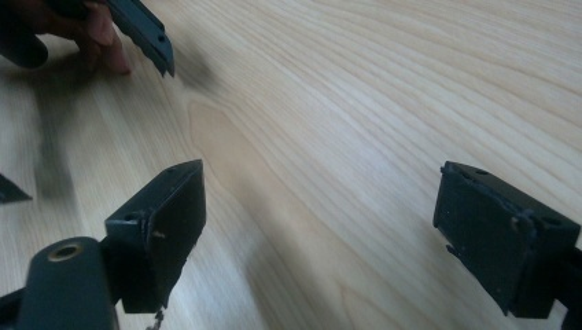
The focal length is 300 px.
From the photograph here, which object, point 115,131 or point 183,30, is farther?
point 183,30

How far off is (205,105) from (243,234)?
0.270 ft

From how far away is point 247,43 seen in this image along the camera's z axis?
192 mm

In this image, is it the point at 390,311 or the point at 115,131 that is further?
the point at 115,131

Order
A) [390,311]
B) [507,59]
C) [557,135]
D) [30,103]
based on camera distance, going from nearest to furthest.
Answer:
[390,311] < [557,135] < [507,59] < [30,103]

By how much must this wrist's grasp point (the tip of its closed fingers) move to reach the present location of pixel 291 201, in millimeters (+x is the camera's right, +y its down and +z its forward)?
(-8, 9, 12)

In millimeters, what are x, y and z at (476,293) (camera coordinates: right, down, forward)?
(59, 41, 94)

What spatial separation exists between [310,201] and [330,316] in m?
0.04

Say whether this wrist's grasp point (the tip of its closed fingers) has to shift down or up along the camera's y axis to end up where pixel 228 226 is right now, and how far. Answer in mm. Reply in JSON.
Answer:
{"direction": "down", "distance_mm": 19}

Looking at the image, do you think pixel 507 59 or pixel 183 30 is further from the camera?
pixel 183 30

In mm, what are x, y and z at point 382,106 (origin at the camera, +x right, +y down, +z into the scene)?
(44, -28, 142)

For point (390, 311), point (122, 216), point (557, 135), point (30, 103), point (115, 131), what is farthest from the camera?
point (30, 103)

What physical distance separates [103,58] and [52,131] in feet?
0.18

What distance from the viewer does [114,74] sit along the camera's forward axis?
0.663 feet

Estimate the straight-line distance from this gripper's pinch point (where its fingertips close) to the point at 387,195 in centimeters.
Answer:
3.1

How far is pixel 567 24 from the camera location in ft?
0.48

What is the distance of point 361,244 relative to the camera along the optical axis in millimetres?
110

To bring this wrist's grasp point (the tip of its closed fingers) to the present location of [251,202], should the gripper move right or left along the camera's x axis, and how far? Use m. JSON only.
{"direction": "left", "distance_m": 0.025}

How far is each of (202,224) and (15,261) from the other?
0.11m

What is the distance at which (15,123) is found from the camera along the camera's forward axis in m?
0.19

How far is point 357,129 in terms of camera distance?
13.8 cm

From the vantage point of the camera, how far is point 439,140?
12.6 centimetres

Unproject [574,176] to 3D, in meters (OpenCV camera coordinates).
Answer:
(0.103, 0.004, 0.107)

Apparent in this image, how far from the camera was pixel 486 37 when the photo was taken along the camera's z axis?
0.15 meters

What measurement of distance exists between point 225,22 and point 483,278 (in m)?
0.21

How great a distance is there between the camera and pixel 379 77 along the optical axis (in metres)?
0.15

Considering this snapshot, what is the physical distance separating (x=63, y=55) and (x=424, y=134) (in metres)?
0.27
